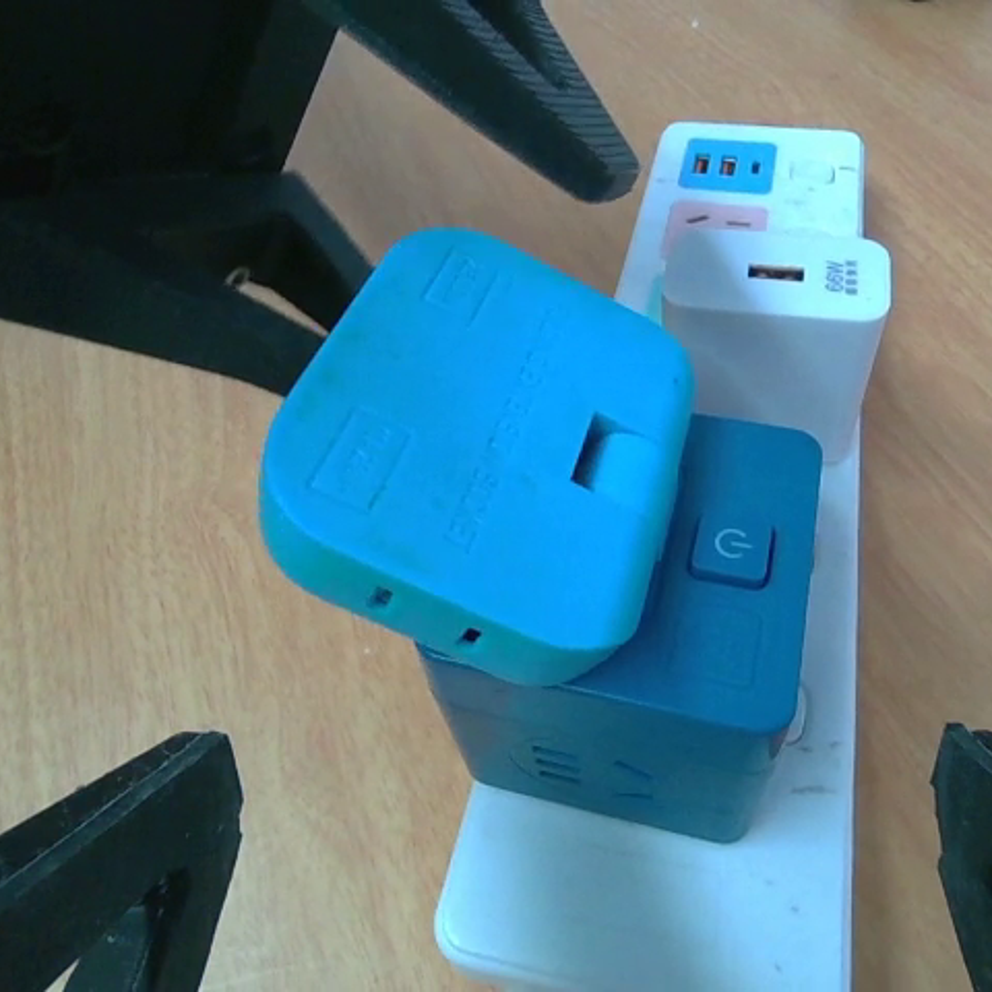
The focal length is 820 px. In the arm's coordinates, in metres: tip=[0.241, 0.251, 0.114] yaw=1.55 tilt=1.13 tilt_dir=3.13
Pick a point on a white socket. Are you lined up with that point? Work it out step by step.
White socket: pixel (645, 910)
Spot straight below the gripper: (590, 915)
Offset right in the image ~ 0.011 m
Offset up in the image ~ 0.000 m
Image right, in the arm's axes = (cos(yaw), sin(yaw)) = (cos(1.55), sin(1.55)) = (0.021, 1.000)
Image up, in the arm's axes = (-sin(yaw), cos(yaw)) = (-1.000, 0.021)
Move = offset right * image right + offset up * image up = 0.011 * (0.021, 1.000) + 0.000 * (-1.000, 0.021) = (0.000, 0.011) m
Target = tip + move = (0.241, 0.251) + (0.000, 0.011) = (0.241, 0.262) m
Distance to move = sqrt(0.000**2 + 0.011**2) = 0.011 m
Lined up (within 0.02 m)? 0.011 < 0.02, so yes
